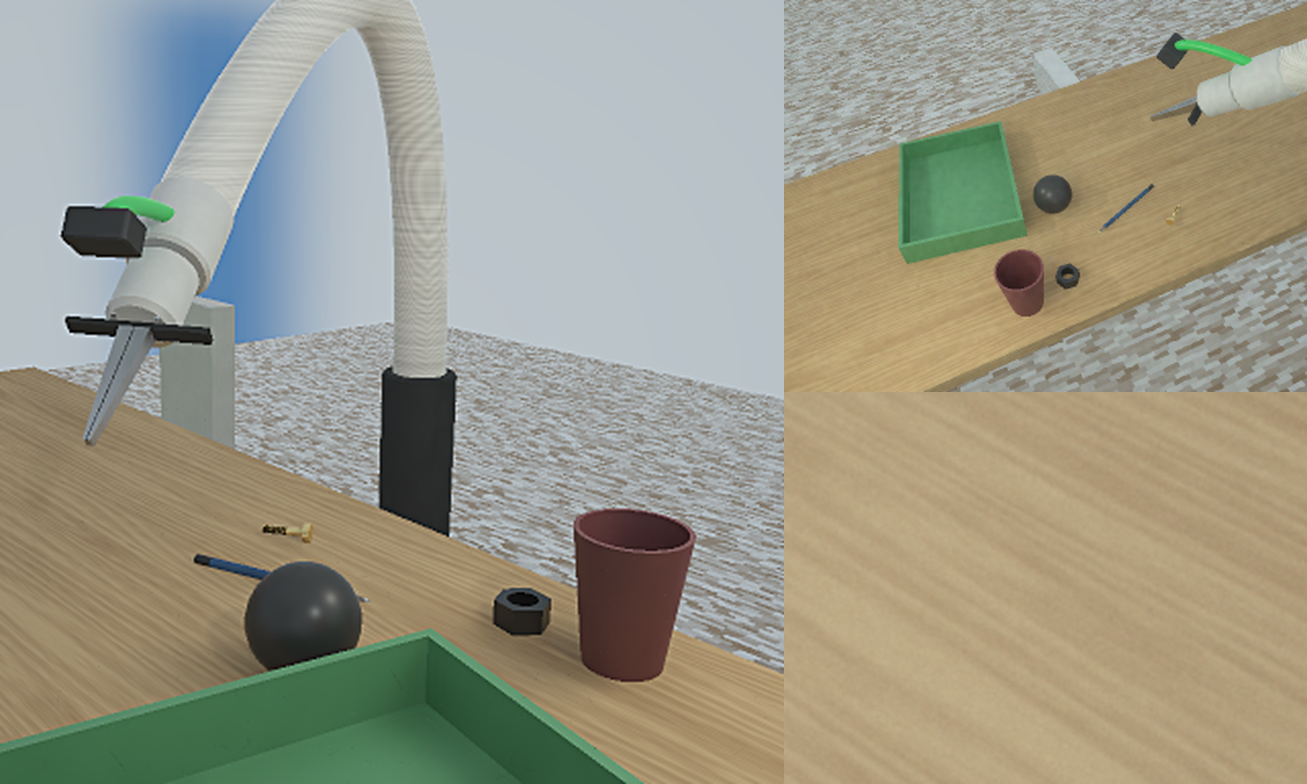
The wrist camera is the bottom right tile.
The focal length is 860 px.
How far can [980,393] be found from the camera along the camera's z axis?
11.70 inches

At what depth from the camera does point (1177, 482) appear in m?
0.284

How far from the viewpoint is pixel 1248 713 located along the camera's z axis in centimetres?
24.3

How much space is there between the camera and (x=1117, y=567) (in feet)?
0.867

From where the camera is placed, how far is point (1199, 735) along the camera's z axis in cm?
23.8

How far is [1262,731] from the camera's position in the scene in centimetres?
24.0

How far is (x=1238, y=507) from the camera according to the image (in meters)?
0.280

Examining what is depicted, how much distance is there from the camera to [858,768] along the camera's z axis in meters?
0.222
